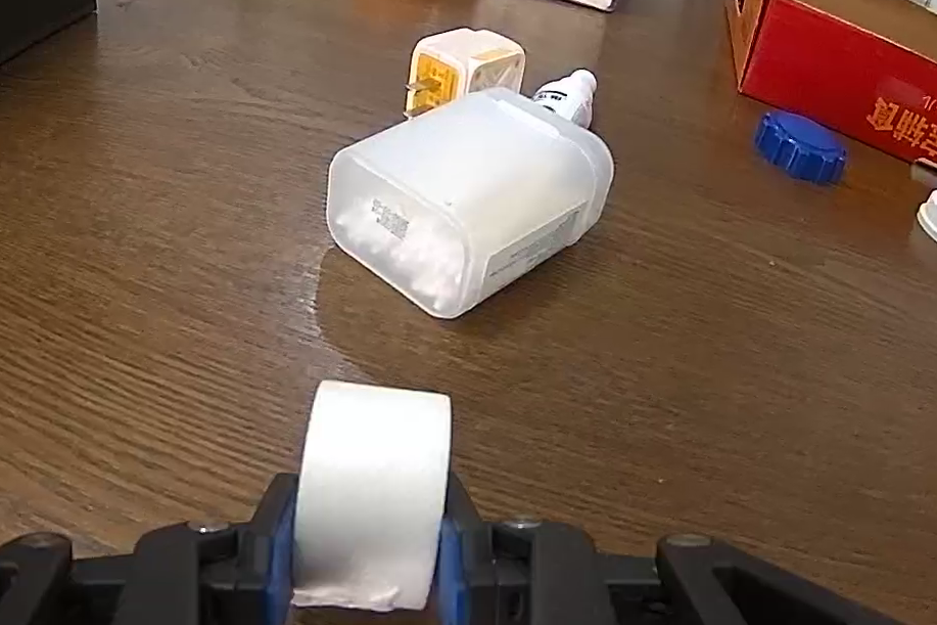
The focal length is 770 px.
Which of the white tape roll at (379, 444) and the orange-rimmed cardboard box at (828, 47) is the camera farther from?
the orange-rimmed cardboard box

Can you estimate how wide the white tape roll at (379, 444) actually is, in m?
About 0.024 metres, judging by the image.

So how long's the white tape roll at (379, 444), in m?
0.040 metres, roughly.

